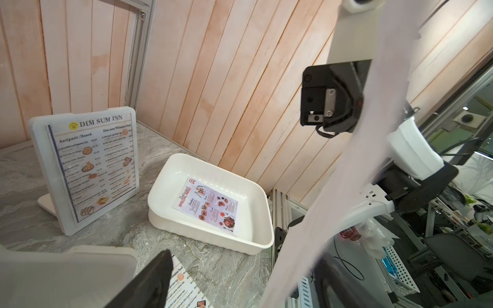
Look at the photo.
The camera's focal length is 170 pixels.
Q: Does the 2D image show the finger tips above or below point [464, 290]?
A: Above.
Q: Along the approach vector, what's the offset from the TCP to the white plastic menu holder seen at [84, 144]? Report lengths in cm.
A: About 21.8 centimetres.
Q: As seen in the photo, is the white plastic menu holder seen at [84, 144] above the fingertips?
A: Yes.
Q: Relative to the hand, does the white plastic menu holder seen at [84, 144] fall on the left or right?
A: Left.
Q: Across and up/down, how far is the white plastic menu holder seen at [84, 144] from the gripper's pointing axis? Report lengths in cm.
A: Left 27.6 centimetres, down 3.0 centimetres.
